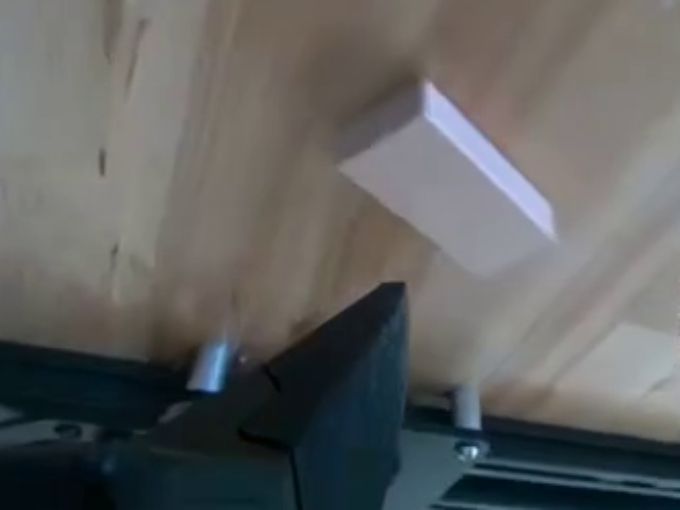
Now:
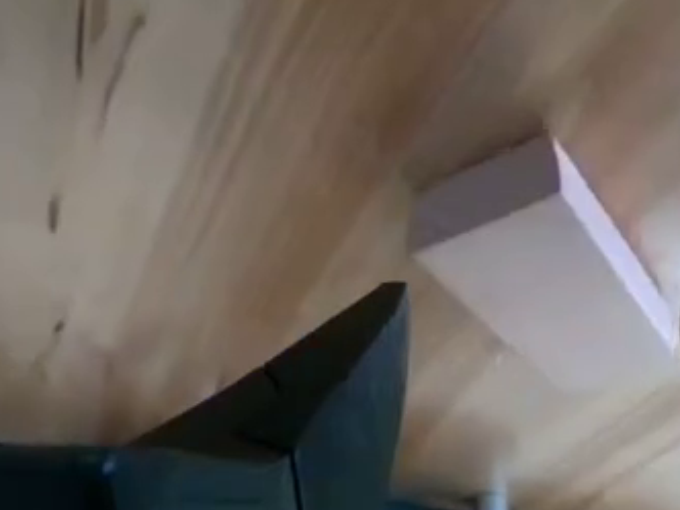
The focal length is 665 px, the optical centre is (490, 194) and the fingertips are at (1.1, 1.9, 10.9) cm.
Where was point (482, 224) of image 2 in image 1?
[374, 138]
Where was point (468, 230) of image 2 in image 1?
[368, 147]
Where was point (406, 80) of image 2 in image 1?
[316, 50]
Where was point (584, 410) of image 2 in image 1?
[518, 302]
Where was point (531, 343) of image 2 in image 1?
[448, 238]
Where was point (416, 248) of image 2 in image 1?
[336, 163]
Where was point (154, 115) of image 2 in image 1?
[161, 86]
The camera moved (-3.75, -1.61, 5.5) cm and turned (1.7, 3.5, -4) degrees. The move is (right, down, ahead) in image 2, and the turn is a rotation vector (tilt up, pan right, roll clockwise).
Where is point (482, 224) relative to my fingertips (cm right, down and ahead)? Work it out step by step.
In image 1: (374, 138)
Lens distortion: small
With the camera's turn undone = (374, 138) rotated by (-1.7, -3.5, 4) degrees = (336, 148)
Disparity in x = 336 - 482 = -146 px
Pixels from centre = 336 - 490 = -154 px
Depth = (focal length * move right - pixels from centre * move ahead) / disparity = (665 * (-3.75) - (-154) * 5.5) / (-146) = (-2493.75 - (-847)) / (-146) = -1646.75 / (-146) = 11.3 cm
Right of the camera = (x - centre x) * depth / focal length = (482 - 490) * 11.3 / 665 = -0.1 cm
Down from the camera = (y - centre y) * depth / focal length = (224 - 194) * 11.3 / 665 = 0.5 cm
From the fingertips = (right, down, depth) - fingertips = (-0.1, 0.5, 11.3) - (1.1, 1.9, 10.9) = (-1.2, -1.4, 0.4) cm
Is that point where the fingertips would close? maybe
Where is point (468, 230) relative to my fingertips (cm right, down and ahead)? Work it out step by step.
In image 1: (368, 147)
Lens distortion: small
With the camera's turn undone = (368, 147) rotated by (-1.7, -3.5, 4) degrees = (329, 156)
Disparity in x = 329 - 468 = -139 px
Pixels from centre = 329 - 490 = -161 px
Depth = (focal length * move right - pixels from centre * move ahead) / disparity = (665 * (-3.75) - (-161) * 5.5) / (-139) = (-2493.75 - (-885.5)) / (-139) = -1608.25 / (-139) = 11.6 cm
Right of the camera = (x - centre x) * depth / focal length = (468 - 490) * 11.6 / 665 = -0.4 cm
Down from the camera = (y - centre y) * depth / focal length = (230 - 194) * 11.6 / 665 = 0.6 cm
From the fingertips = (right, down, depth) - fingertips = (-0.4, 0.6, 11.6) - (1.1, 1.9, 10.9) = (-1.5, -1.3, 0.7) cm
Is that point where the fingertips would close? maybe
